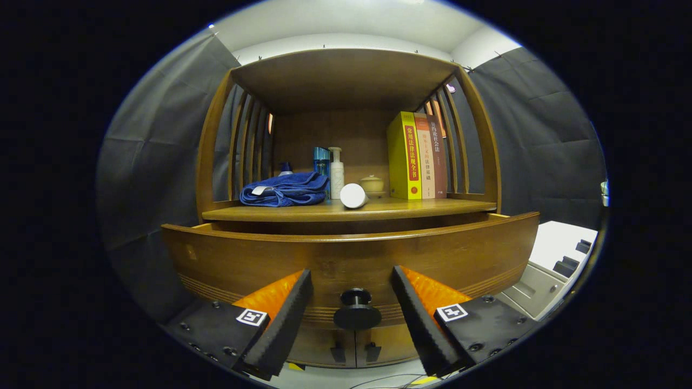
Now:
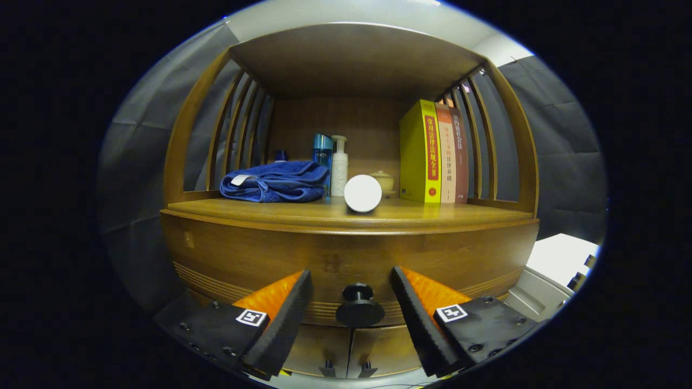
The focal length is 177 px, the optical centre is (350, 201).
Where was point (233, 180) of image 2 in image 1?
[254, 191]
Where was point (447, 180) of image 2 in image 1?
[426, 179]
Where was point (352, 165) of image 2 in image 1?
[347, 171]
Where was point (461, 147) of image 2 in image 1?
[438, 150]
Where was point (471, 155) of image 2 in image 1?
[448, 156]
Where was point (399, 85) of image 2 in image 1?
[383, 97]
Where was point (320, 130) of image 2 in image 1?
[318, 142]
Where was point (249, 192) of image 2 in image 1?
[267, 199]
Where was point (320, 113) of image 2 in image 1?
[316, 126]
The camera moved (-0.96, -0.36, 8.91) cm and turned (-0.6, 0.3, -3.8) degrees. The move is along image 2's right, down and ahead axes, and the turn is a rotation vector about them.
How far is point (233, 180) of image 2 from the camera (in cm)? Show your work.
Match in image 1: (254, 191)
Lens distortion: too large to triangulate
Estimated depth ~ 25.0 cm
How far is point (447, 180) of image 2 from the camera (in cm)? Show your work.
Match in image 1: (426, 179)
Lens distortion: too large to triangulate
Estimated depth ~ 34.7 cm
